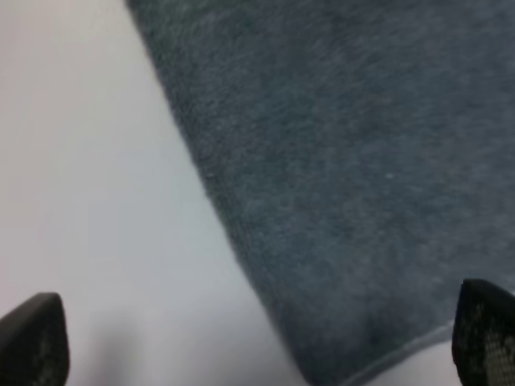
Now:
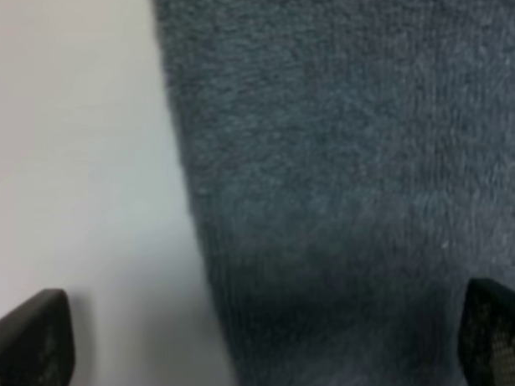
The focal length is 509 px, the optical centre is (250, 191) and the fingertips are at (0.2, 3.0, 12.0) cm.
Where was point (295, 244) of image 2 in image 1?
[285, 199]
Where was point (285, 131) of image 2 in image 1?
[258, 122]
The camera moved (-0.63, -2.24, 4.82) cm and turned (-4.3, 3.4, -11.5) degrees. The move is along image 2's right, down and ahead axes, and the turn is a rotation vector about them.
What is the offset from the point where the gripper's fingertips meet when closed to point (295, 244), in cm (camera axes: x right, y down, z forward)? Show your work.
Same point in image 1: (285, 199)
Lens distortion: small
Without the rotation = (285, 199) rotated by (4.3, -3.4, 11.5) degrees = (256, 165)
Parallax in y = 165 - 244 = -79 px
Pixels from centre = 165 - 191 = -26 px
Depth = (focal length × move down - pixels from centre × move ahead) / parallax = (509 × (-2.24) - (-26) × 4.82) / (-79) = (-1140.16 - (-125.32)) / (-79) = -1014.84 / (-79) = 12.8 cm
Right of the camera = (x - centre x) × depth / focal length = (295 - 250) × 12.8 / 509 = 1.1 cm
Down from the camera = (y - centre y) × depth / focal length = (244 - 191) × 12.8 / 509 = 1.3 cm
From the fingertips = (right, down, depth) - fingertips = (1.1, 1.3, 12.8) - (0.2, 3.0, 12.0) = (0.9, -1.7, 0.8) cm
Between the fingers? maybe
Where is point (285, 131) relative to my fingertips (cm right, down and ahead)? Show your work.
Same point in image 1: (258, 122)
Lens distortion: small
Without the rotation = (258, 122) rotated by (4.3, -3.4, 11.5) degrees = (246, 83)
Parallax in y = 83 - 131 = -48 px
Pixels from centre = 83 - 191 = -108 px
Depth = (focal length × move down - pixels from centre × move ahead) / parallax = (509 × (-2.24) - (-108) × 4.82) / (-48) = (-1140.16 - (-520.56)) / (-48) = -619.6 / (-48) = 12.9 cm
Right of the camera = (x - centre x) × depth / focal length = (285 - 250) × 12.9 / 509 = 0.9 cm
Down from the camera = (y - centre y) × depth / focal length = (131 - 191) × 12.9 / 509 = -1.5 cm
From the fingertips = (right, down, depth) - fingertips = (0.9, -1.5, 12.9) - (0.2, 3.0, 12.0) = (0.7, -4.5, 0.9) cm
Between the fingers? no
